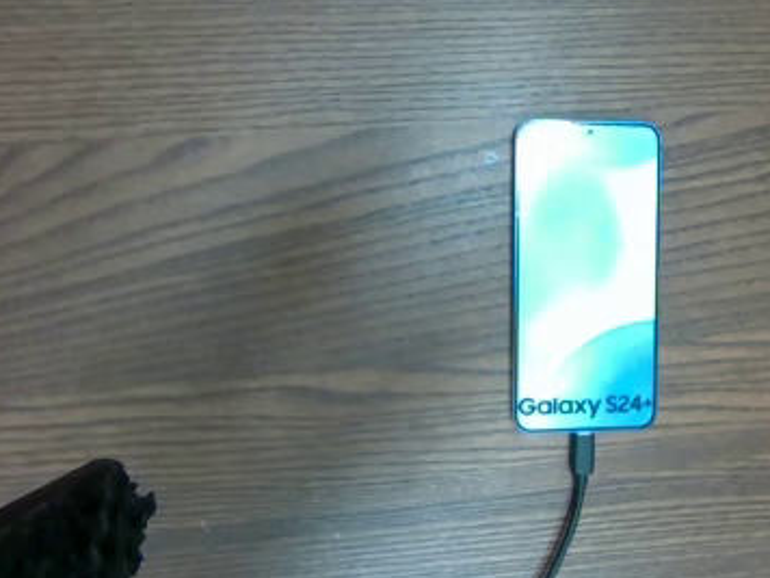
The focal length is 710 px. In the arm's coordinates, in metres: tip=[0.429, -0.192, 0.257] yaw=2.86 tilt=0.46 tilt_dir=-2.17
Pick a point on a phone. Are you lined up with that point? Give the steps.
Phone: pixel (587, 163)
Where the gripper would land: (398, 308)
Gap right in the picture ≈ 0.094 m
Gap up in the picture ≈ 0.074 m
Picture right, in the arm's axes = (cos(yaw), sin(yaw)) = (cos(2.86), sin(2.86)) = (-0.961, 0.278)
Picture up, in the arm's axes = (-sin(yaw), cos(yaw)) = (-0.278, -0.961)
Move = gap right × picture right + gap up × picture up = 0.094 × (-0.961, 0.278) + 0.074 × (-0.278, -0.961) = (-0.111, -0.045) m
Goal = tip + move = (0.429, -0.192) + (-0.111, -0.045) = (0.318, -0.237) m
Length of the move = √((-0.111)² + (-0.045)²) = 0.120 m
Lined up (within 0.02 m)? 0.120 ≥ 0.02, so no
